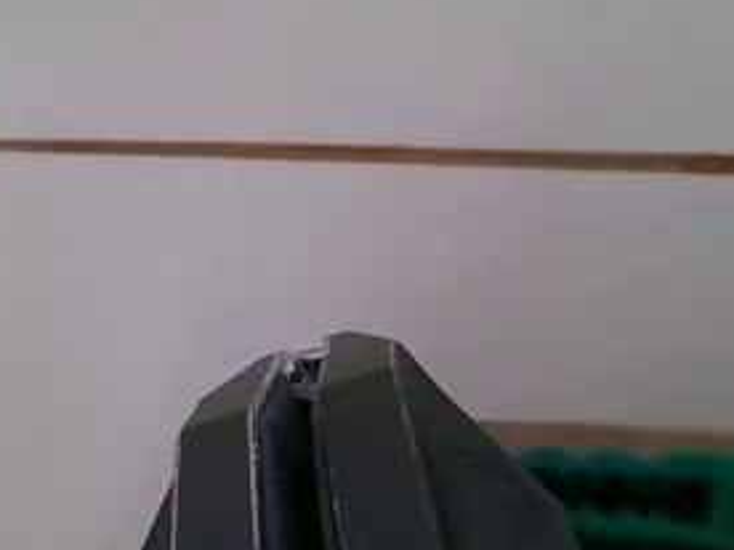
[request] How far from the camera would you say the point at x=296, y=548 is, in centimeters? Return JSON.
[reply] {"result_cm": 7.0}
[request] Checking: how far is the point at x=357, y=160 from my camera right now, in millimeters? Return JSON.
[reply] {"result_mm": 178}
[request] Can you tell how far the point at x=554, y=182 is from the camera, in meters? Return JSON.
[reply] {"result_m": 0.162}
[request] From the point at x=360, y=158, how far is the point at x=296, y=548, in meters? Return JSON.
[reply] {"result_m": 0.115}
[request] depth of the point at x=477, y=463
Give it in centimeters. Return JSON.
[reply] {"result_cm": 7.2}
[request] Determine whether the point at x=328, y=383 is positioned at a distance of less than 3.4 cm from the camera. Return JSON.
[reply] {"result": false}
